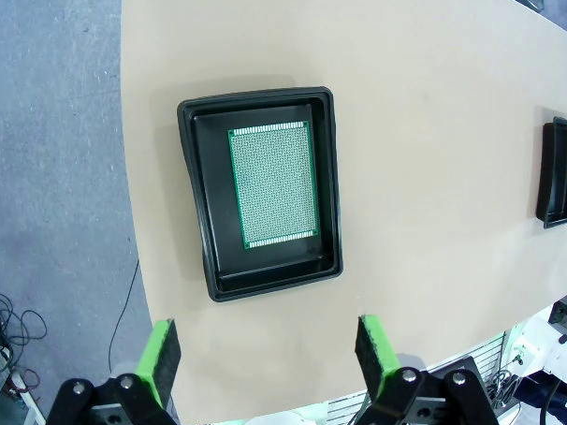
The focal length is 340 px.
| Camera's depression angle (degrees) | 68 |
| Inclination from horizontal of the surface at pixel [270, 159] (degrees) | 0 |
